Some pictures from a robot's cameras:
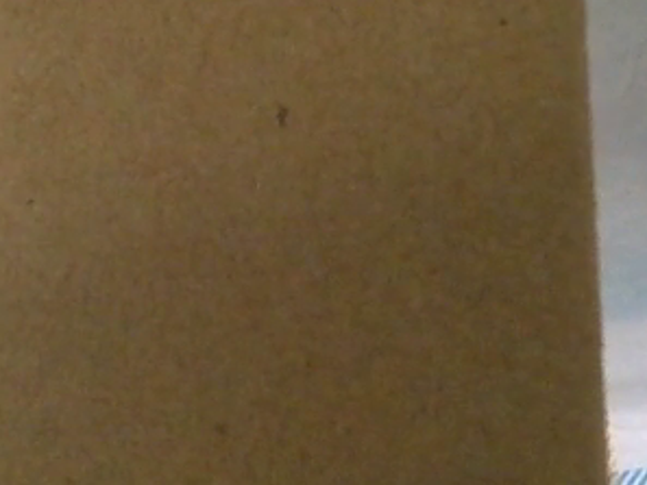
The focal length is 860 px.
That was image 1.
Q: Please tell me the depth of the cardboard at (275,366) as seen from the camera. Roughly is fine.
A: 6 centimetres
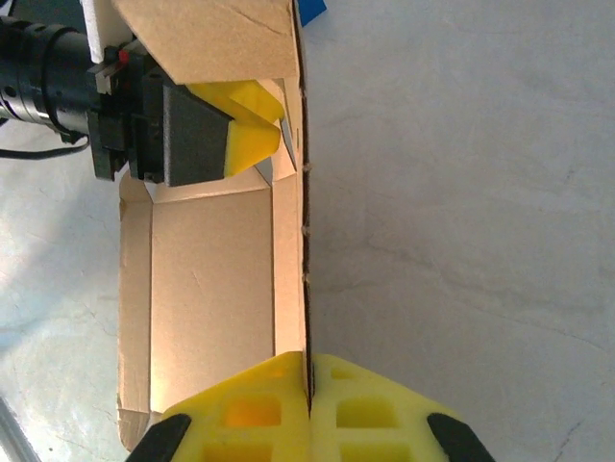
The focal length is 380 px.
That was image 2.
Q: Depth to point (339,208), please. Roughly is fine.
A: 31 centimetres
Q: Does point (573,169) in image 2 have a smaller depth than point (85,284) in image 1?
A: no
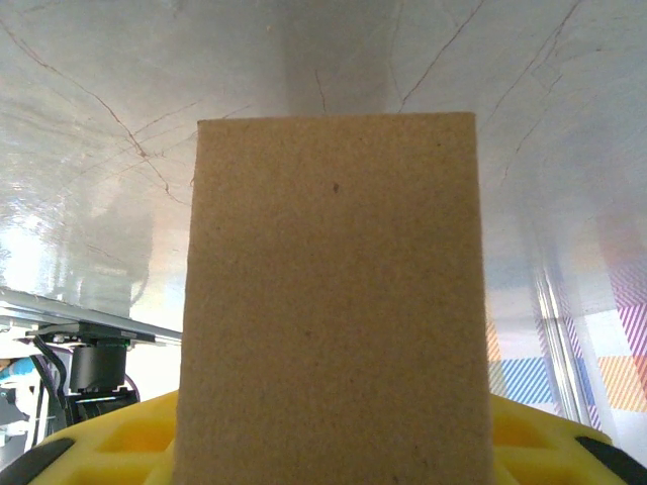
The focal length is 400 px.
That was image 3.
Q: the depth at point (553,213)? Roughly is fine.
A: 18 centimetres
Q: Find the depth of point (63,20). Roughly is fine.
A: 7 centimetres
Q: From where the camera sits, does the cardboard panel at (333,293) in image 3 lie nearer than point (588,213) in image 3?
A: yes
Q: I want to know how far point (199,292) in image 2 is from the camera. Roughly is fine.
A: 28 centimetres
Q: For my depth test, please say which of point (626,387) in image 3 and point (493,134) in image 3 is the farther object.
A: point (626,387) in image 3
